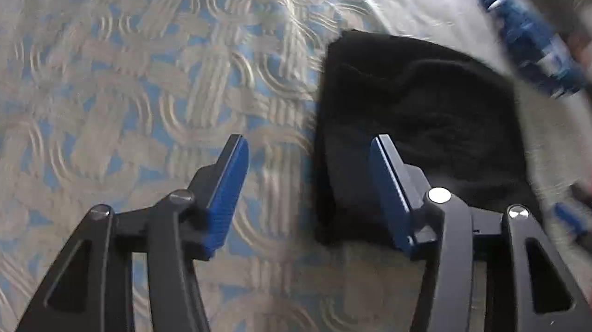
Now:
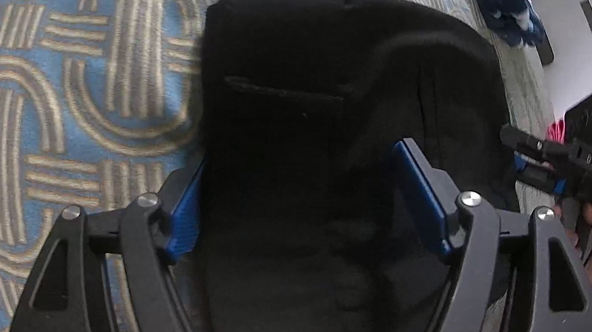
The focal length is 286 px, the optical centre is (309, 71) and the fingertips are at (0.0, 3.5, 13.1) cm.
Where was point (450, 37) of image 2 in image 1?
[465, 65]
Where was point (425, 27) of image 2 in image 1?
[445, 56]
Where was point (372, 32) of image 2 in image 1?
[404, 57]
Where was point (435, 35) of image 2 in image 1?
[452, 61]
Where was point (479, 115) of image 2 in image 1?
[490, 137]
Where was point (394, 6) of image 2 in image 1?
[424, 47]
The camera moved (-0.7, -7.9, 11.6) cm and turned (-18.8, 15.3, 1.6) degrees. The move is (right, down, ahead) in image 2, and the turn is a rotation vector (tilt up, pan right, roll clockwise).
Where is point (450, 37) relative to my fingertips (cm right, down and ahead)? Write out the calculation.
In image 1: (465, 65)
Lens distortion: too large to triangulate
Depth by eye: about 16.1 cm
Right of the camera: about 8.7 cm
Down from the camera: about -2.1 cm
Offset = (right, down, depth) - fingertips = (8.7, -2.1, 16.1) - (0.0, 3.5, 13.1) = (8.7, -5.6, 3.0) cm
Would closing now pinch that exact spot? no
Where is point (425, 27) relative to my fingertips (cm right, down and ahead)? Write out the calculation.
In image 1: (445, 56)
Lens distortion: small
With the camera's turn undone = (445, 56) rotated by (18.8, -15.3, -1.6) degrees = (364, -41)
Parallax in y = -41 - 27 = -68 px
Pixels from centre = -41 - 71 = -112 px
Depth = (focal length * move down - pixels from centre * move ahead) / parallax = (286 * (-7.9) - (-112) * 11.6) / (-68) = (-2259.4 - (-1299.2)) / (-68) = -960.2 / (-68) = 14.1 cm
Right of the camera: about 6.1 cm
Down from the camera: about -2.3 cm
Offset = (right, down, depth) - fingertips = (6.1, -2.3, 14.1) - (0.0, 3.5, 13.1) = (6.1, -5.8, 1.0) cm
Would closing now pinch that exact spot? no
